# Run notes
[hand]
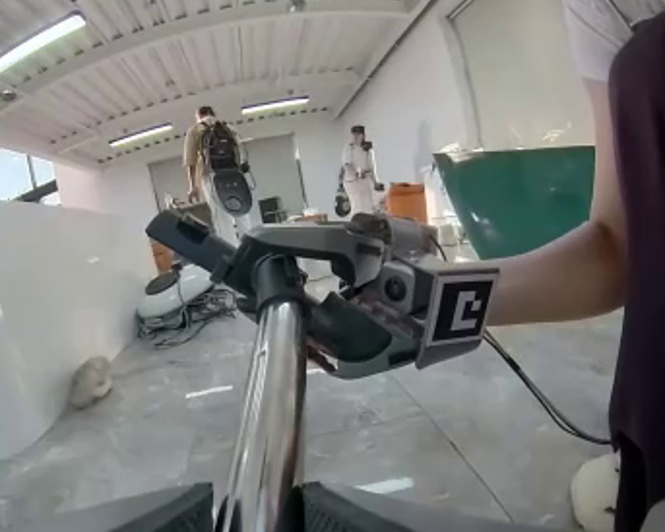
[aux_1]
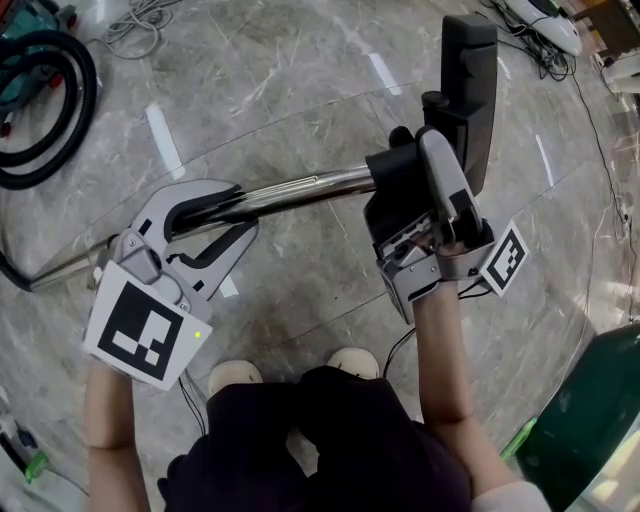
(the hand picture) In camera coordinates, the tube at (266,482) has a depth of 0.09 m.
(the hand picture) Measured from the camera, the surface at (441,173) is 1.74 m away.
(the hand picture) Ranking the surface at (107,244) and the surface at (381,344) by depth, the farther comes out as the surface at (107,244).
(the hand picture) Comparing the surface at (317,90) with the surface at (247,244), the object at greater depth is the surface at (317,90).
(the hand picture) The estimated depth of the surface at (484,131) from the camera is 3.22 m.
